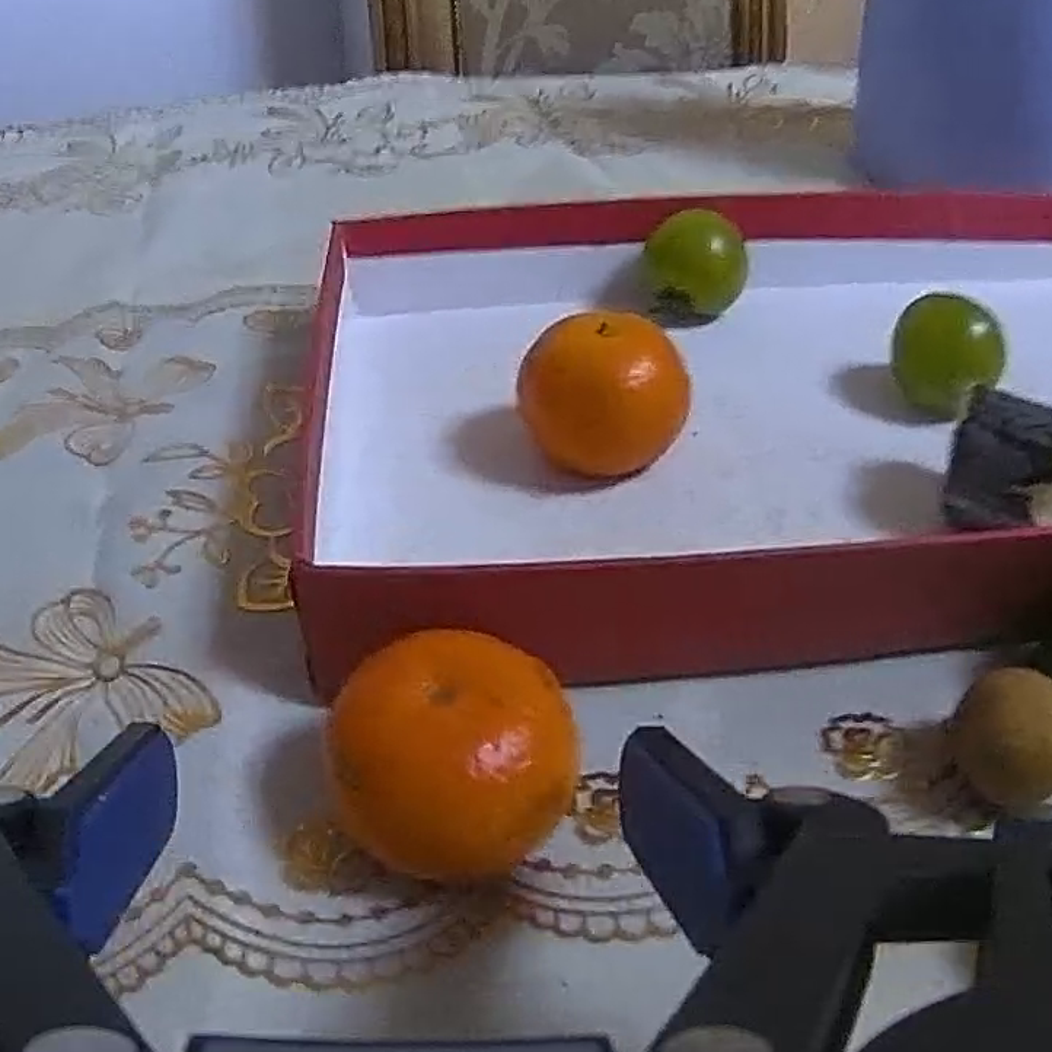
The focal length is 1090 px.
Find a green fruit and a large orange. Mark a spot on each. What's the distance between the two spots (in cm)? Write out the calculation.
Green fruit: at (944, 337), depth ≈ 27.4 cm
Large orange: at (450, 739), depth ≈ 16.8 cm
Offset in the image plane ≈ 16.5 cm
Depth offset = 27.4 - 16.8 = 10.6 cm
Total distance = √(offset in the image plane² + depth offset²) = √(16.5² + 10.6²) = 19.6 cm
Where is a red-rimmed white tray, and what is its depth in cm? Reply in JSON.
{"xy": [848, 567], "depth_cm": 19.4}
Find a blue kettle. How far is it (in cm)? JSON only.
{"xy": [1017, 61], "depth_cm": 38.1}
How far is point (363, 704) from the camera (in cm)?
17.6
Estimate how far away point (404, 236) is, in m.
0.35
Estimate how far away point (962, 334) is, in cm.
27.3
